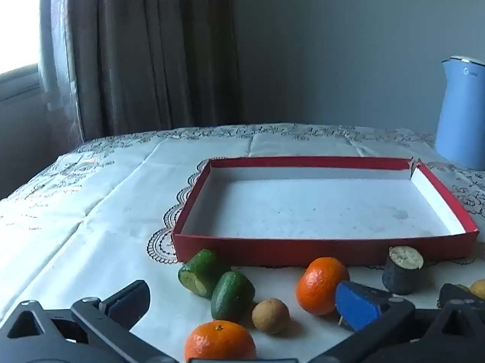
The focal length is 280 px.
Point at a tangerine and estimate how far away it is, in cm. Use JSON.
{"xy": [315, 289], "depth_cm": 18.6}
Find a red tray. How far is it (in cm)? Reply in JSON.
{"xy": [254, 210], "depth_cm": 33.2}
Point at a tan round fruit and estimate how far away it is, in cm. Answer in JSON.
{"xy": [271, 314], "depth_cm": 18.5}
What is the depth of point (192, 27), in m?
1.013
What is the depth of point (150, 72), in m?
0.836
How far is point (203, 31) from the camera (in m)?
1.037
